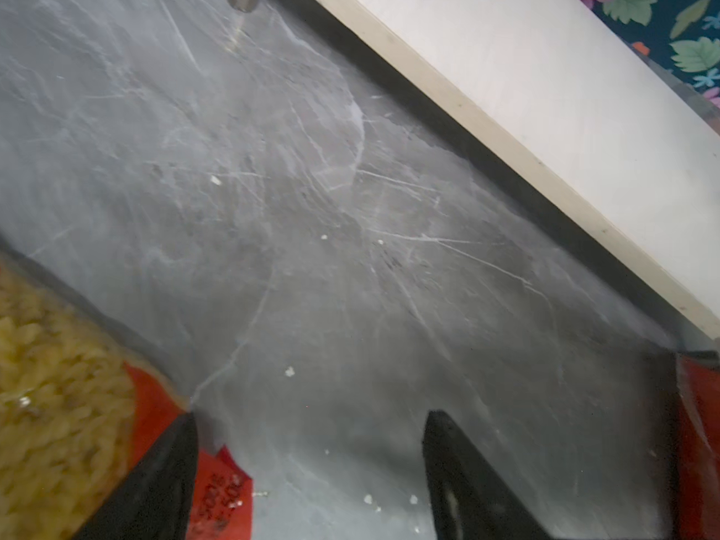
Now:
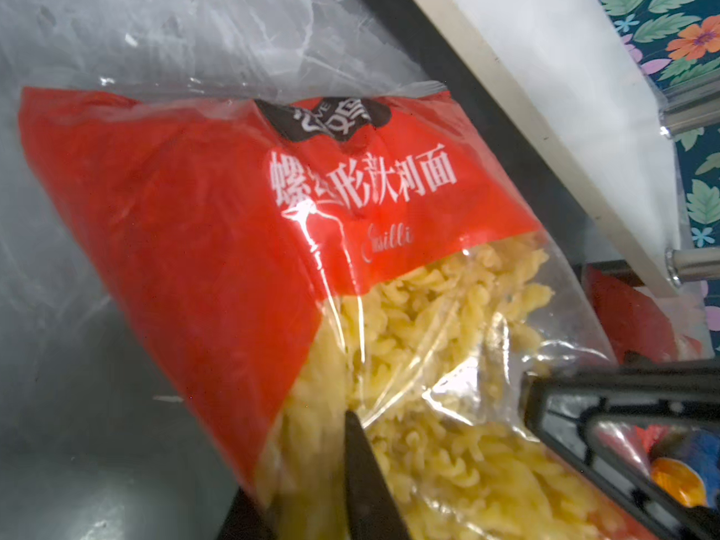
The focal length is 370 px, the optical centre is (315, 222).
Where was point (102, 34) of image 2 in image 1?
[198, 174]
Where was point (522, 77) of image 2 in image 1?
[570, 172]
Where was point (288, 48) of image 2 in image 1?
[344, 162]
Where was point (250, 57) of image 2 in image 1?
[312, 175]
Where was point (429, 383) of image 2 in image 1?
hidden
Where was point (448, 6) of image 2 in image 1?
[486, 120]
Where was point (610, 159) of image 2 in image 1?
[689, 241]
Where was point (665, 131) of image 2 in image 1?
out of view
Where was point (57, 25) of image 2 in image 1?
[167, 172]
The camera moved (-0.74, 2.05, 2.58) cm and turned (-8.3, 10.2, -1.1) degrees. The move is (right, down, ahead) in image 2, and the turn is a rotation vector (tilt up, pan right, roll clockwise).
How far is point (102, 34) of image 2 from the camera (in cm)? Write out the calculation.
In image 1: (198, 174)
Lens distortion: small, but non-square pixels can throw off triangulation
Depth by eye ~ 15.7 cm
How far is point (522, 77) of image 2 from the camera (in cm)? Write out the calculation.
In image 1: (570, 172)
Lens distortion: small, but non-square pixels can throw off triangulation
Depth by eye ~ 21.9 cm
